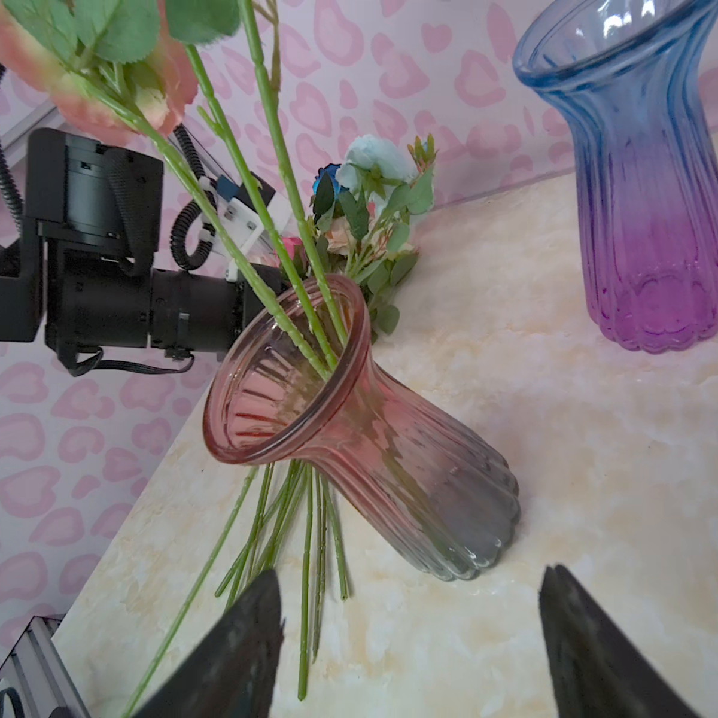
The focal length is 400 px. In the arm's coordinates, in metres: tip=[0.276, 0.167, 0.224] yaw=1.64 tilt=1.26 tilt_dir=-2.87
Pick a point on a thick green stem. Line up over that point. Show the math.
Thick green stem: pixel (318, 330)
Going straight down, the gripper lands at: (604, 680)
Error right in the image ≈ -0.059 m
Error up in the image ≈ 0.127 m
Image right, in the arm's axes = (cos(yaw), sin(yaw)) = (cos(1.64), sin(1.64)) = (-0.069, 0.998)
Image up, in the arm's axes = (-sin(yaw), cos(yaw)) = (-0.998, -0.069)
Move = error right * image right + error up * image up = -0.059 * (-0.069, 0.998) + 0.127 * (-0.998, -0.069) = (-0.123, -0.068) m
Target = tip + move = (0.276, 0.167) + (-0.123, -0.068) = (0.153, 0.099) m
Distance to move = sqrt((-0.123)^2 + (-0.068)^2) = 0.141 m
Lined up before moving (within 0.02 m)? 0.141 >= 0.02, so no
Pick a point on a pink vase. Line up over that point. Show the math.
Pink vase: pixel (422, 477)
Going straight down, the gripper lands at: (604, 680)
Error right in the image ≈ -0.050 m
Error up in the image ≈ 0.084 m
Image right, in the arm's axes = (cos(yaw), sin(yaw)) = (cos(1.64), sin(1.64)) = (-0.069, 0.998)
Image up, in the arm's axes = (-sin(yaw), cos(yaw)) = (-0.998, -0.069)
Move = error right * image right + error up * image up = -0.050 * (-0.069, 0.998) + 0.084 * (-0.998, -0.069) = (-0.080, -0.056) m
Target = tip + move = (0.276, 0.167) + (-0.080, -0.056) = (0.196, 0.111) m
Distance to move = sqrt((-0.080)^2 + (-0.056)^2) = 0.098 m
Lined up before moving (within 0.02 m)? 0.098 >= 0.02, so no
